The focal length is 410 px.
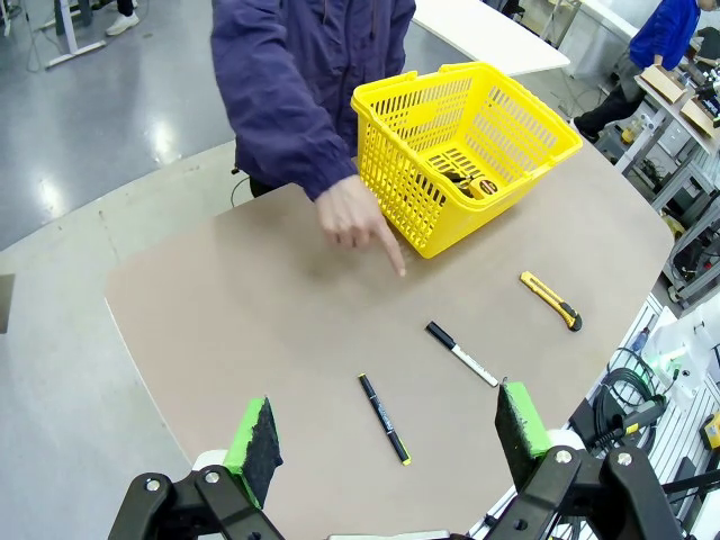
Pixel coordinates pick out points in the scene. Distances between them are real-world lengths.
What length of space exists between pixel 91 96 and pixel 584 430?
2853 millimetres

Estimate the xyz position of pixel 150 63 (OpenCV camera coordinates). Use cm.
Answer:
(-142.1, -148.7, 211.0)

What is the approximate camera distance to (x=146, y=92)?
1.97 m

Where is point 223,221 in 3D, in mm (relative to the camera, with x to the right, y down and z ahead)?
(-228, -110, 612)

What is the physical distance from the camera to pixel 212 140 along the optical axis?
1885mm

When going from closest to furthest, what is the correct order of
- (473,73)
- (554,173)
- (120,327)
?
(120,327) → (473,73) → (554,173)

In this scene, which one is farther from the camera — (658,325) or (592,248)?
(658,325)

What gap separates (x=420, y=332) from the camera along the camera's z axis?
1.952 ft

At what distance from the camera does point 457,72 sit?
24.47 inches

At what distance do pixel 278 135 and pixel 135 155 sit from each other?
66.79 inches

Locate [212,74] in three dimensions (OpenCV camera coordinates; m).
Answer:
(-0.954, -1.328, 2.140)

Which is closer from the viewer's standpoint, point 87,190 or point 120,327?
point 120,327

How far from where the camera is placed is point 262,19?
485 mm

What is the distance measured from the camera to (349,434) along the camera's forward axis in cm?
50.2

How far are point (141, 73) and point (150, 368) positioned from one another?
2439 millimetres

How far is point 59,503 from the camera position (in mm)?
1006

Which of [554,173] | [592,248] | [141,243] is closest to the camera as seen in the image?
[592,248]

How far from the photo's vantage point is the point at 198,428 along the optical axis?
1.519 ft

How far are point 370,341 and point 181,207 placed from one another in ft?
4.75

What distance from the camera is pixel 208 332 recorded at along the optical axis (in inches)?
20.69

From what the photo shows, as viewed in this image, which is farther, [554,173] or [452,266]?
[554,173]

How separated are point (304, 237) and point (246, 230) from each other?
0.301 ft

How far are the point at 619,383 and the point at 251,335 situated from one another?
80.8 cm
